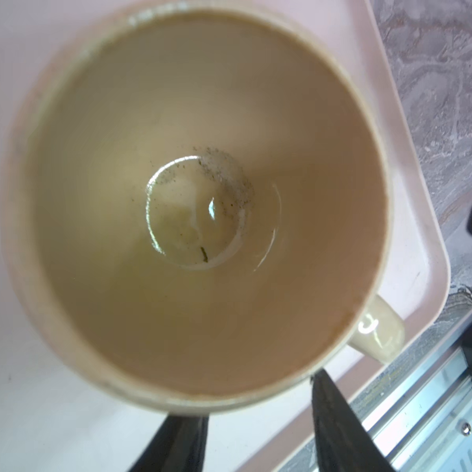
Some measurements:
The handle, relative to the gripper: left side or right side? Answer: Right.
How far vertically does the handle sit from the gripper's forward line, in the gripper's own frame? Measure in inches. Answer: Up by 0.7 in.
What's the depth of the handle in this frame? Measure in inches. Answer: 3.5 in.
